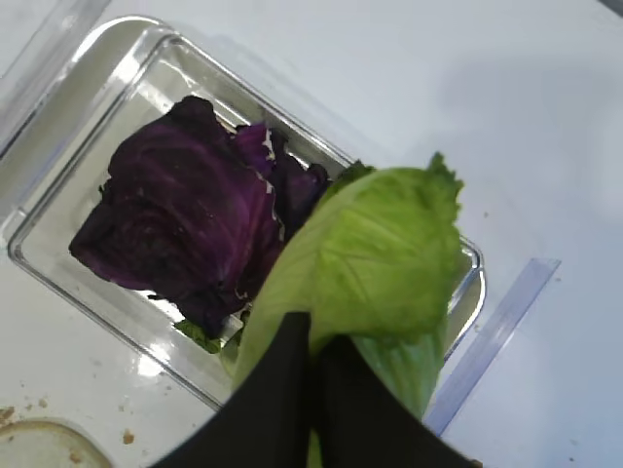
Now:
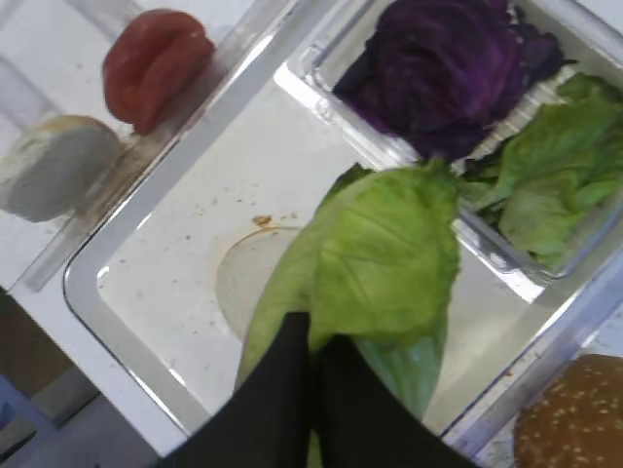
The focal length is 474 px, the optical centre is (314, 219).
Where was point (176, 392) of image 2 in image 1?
out of view
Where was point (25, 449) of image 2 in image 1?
out of view
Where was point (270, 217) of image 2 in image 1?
[11, 409]
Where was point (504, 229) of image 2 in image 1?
hidden
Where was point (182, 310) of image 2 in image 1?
out of view
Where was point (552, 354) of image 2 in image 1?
out of view
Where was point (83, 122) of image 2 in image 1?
out of view
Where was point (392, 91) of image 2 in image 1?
[132, 251]
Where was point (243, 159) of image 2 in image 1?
out of view
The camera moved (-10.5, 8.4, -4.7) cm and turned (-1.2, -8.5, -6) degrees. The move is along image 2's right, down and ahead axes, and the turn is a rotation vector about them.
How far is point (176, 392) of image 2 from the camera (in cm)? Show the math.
In image 1: out of view, so can't triangulate
Estimated depth ≈ 33.7 cm
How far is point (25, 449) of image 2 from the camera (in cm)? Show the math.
In image 1: out of view, so can't triangulate
Estimated depth ≈ 55.8 cm
